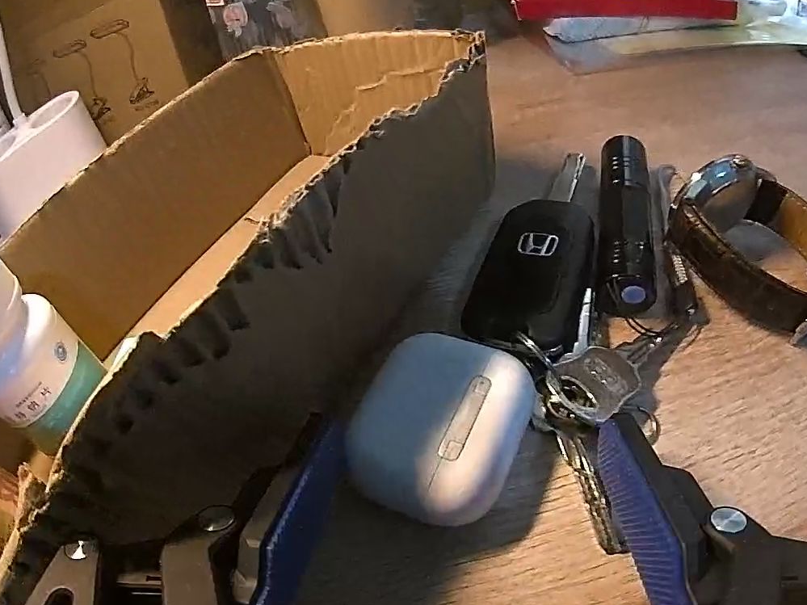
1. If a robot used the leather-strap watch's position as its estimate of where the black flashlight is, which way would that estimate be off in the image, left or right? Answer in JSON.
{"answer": "right"}
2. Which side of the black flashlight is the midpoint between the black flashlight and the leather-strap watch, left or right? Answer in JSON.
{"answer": "right"}
